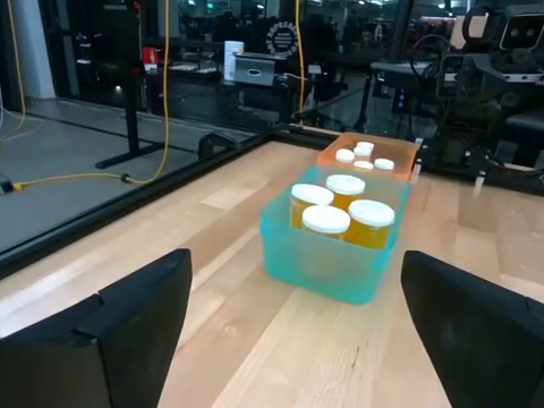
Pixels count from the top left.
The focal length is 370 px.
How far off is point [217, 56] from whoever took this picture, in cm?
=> 219.5 cm
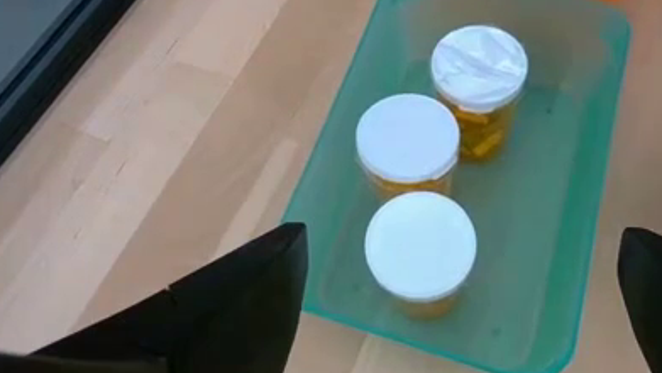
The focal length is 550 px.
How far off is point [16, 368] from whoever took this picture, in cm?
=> 4.8 cm
